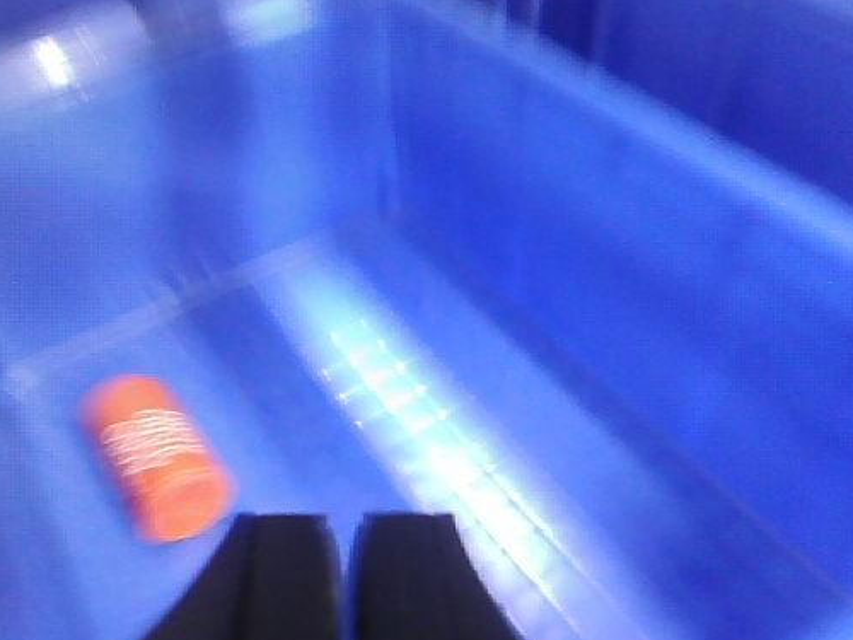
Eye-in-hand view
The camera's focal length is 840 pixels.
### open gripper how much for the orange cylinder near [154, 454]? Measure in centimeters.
It measures about 4.9 centimeters.

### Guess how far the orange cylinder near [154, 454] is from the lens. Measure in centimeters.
42.6 centimeters or so.

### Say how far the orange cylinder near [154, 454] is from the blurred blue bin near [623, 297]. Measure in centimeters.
They're about 24.6 centimeters apart.

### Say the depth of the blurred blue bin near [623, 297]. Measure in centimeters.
Its depth is about 41.6 centimeters.

